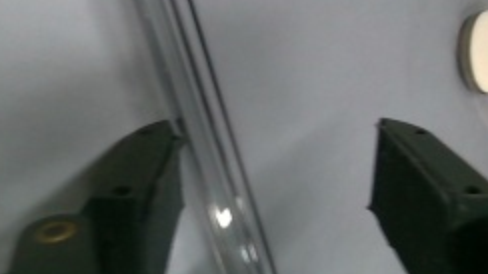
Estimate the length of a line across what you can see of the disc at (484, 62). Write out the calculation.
Real size: about 3.5 cm
Opposite edges: (484, 11), (484, 93)
Size in the image = 93 - 11 = 82 px
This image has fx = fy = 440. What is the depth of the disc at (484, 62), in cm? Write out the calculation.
Distance from the camera = focal length * real size / size in the image = 440 * 3.5 / 82 = 18.8 cm
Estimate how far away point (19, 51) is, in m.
0.084
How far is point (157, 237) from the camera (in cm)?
6.9
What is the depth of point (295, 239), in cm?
13.1
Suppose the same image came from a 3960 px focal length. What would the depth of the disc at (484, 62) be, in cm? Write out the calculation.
Distance from the camera = focal length * real size / size in the image = 3960 * 3.5 / 82 = 169.0 cm
